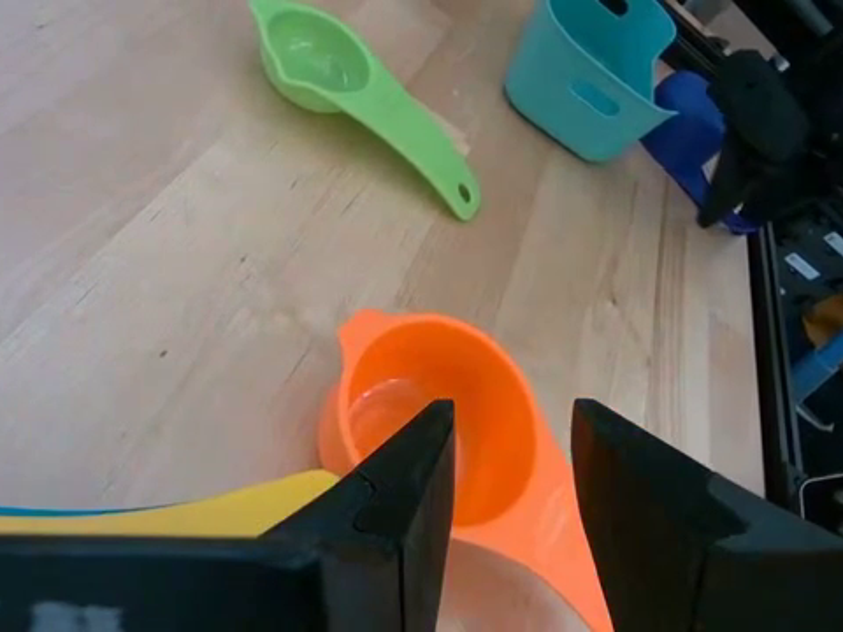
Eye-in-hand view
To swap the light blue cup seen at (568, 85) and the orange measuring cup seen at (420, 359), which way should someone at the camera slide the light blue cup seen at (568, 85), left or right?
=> Left
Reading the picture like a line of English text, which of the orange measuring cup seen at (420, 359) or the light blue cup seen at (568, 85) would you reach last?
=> The light blue cup
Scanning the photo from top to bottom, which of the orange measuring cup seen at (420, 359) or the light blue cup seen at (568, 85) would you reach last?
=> The orange measuring cup
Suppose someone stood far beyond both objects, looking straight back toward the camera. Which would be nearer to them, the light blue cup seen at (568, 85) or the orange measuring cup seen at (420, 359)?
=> The light blue cup
